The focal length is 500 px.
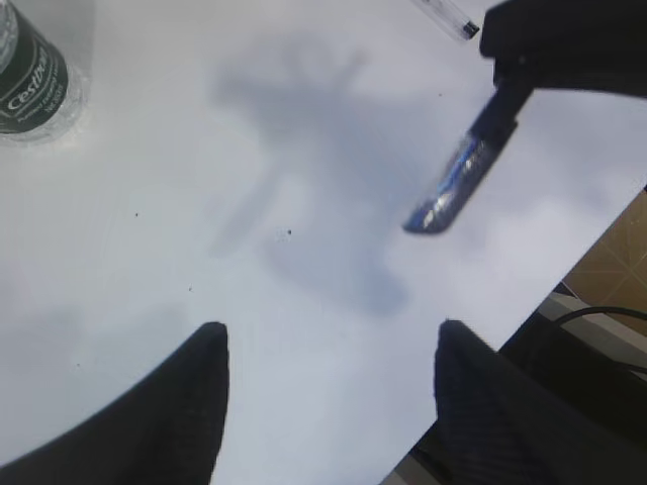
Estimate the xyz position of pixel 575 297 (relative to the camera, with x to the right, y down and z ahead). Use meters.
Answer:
(0.502, 0.143, 0.999)

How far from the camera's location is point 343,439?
303 mm

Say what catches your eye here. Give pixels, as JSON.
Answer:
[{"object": "pen", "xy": [457, 181]}]

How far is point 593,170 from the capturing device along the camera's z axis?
0.331 meters

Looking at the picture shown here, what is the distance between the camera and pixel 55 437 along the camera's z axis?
11.54 inches

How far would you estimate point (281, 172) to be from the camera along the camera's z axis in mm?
315

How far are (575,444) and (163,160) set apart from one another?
0.285 metres

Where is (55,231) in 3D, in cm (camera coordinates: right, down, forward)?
(-16.2, 0.4, 30.3)

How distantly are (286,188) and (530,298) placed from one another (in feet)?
0.560

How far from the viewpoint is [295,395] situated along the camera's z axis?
0.304 m

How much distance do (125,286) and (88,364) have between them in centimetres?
5.0

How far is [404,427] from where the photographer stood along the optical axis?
0.306 metres

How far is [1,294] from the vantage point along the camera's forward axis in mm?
298

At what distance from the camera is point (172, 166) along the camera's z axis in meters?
0.311

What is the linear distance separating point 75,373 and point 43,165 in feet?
0.416

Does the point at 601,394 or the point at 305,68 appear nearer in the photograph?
the point at 305,68

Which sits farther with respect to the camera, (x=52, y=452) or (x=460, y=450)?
(x=460, y=450)

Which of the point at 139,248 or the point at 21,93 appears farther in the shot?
the point at 139,248
